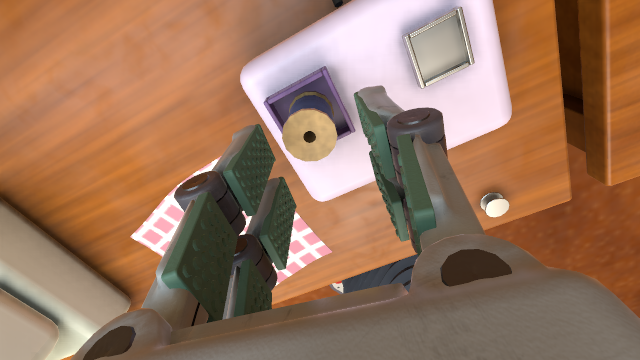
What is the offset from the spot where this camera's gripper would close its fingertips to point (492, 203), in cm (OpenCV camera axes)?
(16.5, 2.6, 14.9)

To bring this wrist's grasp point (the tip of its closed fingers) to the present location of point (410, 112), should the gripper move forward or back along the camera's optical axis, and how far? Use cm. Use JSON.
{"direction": "back", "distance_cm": 4.3}

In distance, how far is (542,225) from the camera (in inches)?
51.32

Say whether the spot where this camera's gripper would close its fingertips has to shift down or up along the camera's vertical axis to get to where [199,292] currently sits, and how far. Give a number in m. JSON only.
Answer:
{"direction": "down", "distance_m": 0.029}

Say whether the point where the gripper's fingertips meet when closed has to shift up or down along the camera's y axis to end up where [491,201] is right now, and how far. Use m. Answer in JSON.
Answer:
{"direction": "down", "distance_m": 0.024}

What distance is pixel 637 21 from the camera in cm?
21.1

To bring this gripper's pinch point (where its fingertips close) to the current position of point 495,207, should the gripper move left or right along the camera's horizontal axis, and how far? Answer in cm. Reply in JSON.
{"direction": "right", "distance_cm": 17.0}

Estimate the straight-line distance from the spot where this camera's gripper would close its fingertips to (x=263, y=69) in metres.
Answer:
0.091

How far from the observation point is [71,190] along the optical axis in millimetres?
283

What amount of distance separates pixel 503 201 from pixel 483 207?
0.020 metres

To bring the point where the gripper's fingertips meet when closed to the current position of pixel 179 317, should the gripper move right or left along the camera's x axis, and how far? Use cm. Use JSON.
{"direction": "left", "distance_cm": 2.9}

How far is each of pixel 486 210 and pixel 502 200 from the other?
17 mm

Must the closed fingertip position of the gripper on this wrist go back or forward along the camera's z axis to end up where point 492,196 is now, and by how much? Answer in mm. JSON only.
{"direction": "forward", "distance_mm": 157}

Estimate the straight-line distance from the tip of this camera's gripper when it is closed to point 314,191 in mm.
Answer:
98

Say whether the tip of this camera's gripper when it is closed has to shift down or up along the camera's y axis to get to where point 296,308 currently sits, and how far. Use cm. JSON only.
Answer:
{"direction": "down", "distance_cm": 2.4}

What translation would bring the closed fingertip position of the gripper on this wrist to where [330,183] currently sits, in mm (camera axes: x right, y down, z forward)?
(7, 6, 92)

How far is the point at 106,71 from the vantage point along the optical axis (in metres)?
0.227

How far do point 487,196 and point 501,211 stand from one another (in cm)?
1.9

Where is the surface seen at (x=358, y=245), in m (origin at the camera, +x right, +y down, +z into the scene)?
(0.043, 0.073, 0.320)

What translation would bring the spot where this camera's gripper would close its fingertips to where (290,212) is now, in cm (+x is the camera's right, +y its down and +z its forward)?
(-1.6, 2.0, 1.5)
